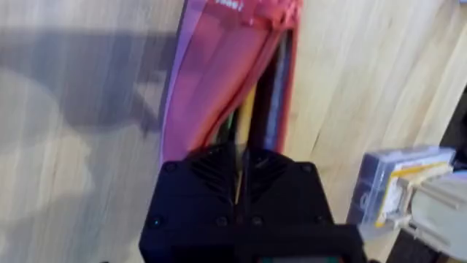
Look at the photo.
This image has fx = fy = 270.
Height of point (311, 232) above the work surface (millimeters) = 190
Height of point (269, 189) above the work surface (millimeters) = 163
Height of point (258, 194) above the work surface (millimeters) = 164
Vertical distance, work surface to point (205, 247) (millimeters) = 179
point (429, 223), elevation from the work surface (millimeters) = 76
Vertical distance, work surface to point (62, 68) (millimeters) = 0
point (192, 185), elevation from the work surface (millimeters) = 148
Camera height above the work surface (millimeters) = 238
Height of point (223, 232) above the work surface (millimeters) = 178
